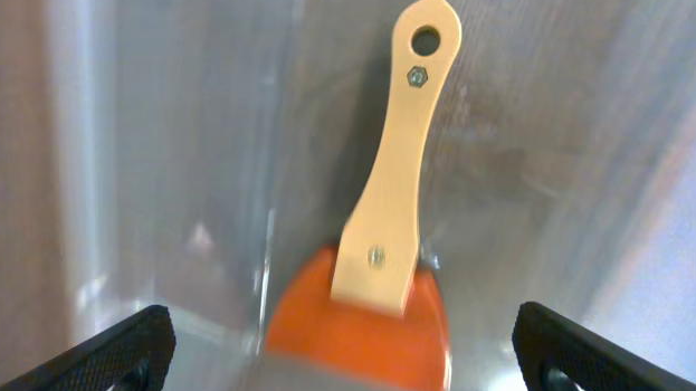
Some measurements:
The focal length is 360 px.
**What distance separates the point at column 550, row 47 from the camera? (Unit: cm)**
14.0 centimeters

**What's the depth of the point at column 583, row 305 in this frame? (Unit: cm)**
16.6 centimeters

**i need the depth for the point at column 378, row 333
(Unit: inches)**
6.7 inches

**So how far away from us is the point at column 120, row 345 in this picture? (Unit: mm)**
74 millimeters

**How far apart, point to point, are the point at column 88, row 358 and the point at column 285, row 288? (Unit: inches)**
5.2 inches

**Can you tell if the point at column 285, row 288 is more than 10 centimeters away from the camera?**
yes

